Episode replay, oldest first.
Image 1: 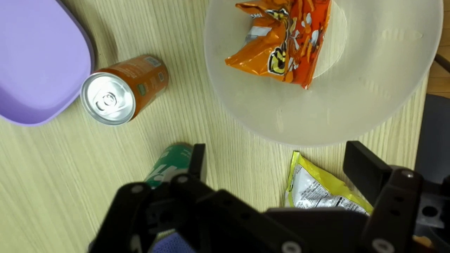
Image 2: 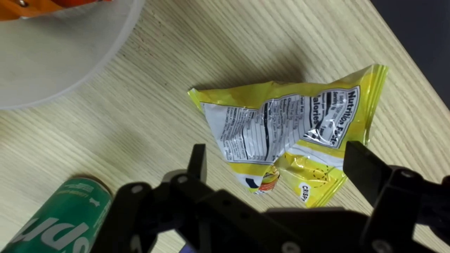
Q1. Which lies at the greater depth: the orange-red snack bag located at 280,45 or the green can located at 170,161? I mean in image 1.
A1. green can

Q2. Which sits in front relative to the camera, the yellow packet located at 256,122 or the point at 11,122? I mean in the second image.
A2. yellow packet located at 256,122

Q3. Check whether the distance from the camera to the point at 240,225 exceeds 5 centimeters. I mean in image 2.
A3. yes

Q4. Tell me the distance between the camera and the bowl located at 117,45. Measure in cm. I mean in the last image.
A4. 14.5

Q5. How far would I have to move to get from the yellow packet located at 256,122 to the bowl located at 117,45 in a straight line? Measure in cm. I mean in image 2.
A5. 10.4

